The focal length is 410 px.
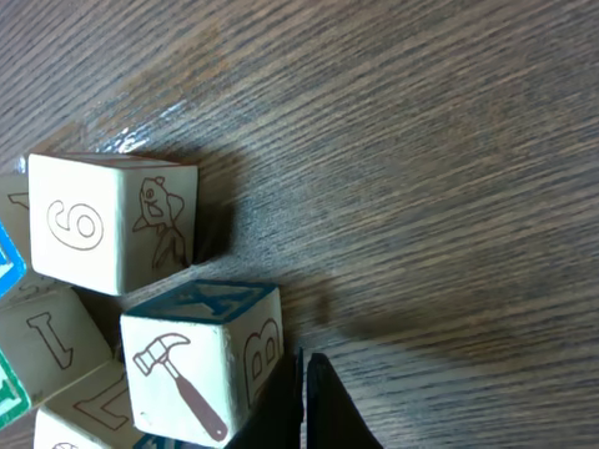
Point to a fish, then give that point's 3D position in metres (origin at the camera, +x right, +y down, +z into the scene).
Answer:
(116, 236), at (-0.041, 0.003, 0.092)

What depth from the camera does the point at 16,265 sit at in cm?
10.5

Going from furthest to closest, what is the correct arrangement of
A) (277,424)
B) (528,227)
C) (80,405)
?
(80,405)
(528,227)
(277,424)

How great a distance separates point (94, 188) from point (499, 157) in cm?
9.1

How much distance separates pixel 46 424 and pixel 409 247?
4.33 inches

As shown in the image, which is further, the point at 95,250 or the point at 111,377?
the point at 111,377

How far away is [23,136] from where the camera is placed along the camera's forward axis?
138 millimetres

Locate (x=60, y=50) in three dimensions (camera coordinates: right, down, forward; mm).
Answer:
(-75, -55, 126)

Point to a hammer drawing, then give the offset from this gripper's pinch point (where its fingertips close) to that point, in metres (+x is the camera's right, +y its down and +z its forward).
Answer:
(199, 407), offset (-0.024, 0.007, -0.004)

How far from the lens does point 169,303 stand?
100mm

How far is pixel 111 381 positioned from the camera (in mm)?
126

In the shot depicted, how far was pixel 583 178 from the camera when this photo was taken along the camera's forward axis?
83 millimetres

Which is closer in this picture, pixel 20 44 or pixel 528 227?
pixel 528 227

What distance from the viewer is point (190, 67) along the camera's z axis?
0.111 m

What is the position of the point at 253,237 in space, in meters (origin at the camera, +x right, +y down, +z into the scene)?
(-0.013, 0.004, 0.113)

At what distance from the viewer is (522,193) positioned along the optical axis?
88mm

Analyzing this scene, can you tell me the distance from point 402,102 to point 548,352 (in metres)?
0.066

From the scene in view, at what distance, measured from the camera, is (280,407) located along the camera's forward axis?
0.219ft

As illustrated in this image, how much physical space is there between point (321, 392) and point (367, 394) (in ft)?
0.142
